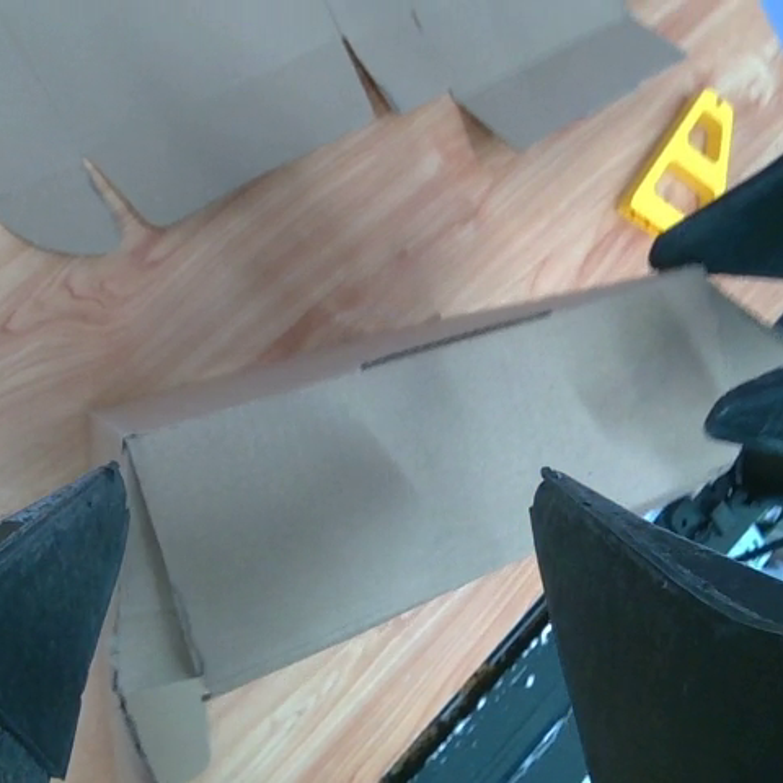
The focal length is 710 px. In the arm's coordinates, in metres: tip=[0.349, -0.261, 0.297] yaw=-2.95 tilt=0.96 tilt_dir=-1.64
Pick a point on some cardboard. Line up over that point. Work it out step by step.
Cardboard: at (335, 468)
Spot straight below the gripper: (294, 471)
Error right in the picture: about 0.011 m
Error up in the picture: about 0.000 m
Picture right, in the arm's axes = (cos(yaw), sin(yaw)) = (cos(-2.95), sin(-2.95)) = (-0.982, -0.190)
Picture up, in the arm's axes = (-sin(yaw), cos(yaw)) = (0.190, -0.982)
Move = error right * picture right + error up * picture up = 0.011 * (-0.982, -0.190) + 0.000 * (0.190, -0.982) = (-0.011, -0.002) m
New position = tip + move = (0.349, -0.261) + (-0.011, -0.002) = (0.338, -0.263) m
Length of the move = sqrt((-0.011)^2 + (-0.002)^2) = 0.011 m
Lined up to begin with (within 0.02 m)? 0.011 < 0.02, so yes
